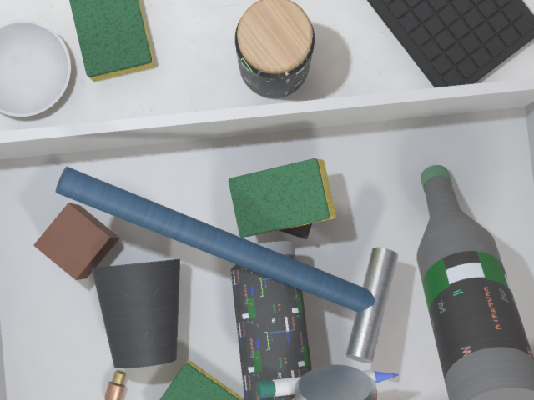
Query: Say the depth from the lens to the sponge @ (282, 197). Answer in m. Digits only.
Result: 0.853
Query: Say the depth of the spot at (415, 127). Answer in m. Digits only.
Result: 0.947
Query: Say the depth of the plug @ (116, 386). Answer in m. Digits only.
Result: 0.914
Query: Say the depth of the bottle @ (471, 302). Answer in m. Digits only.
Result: 0.751
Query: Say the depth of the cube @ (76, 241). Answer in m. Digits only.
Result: 0.885
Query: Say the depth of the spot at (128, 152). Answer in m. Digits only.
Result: 0.946
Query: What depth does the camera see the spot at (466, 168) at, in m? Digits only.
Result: 0.944
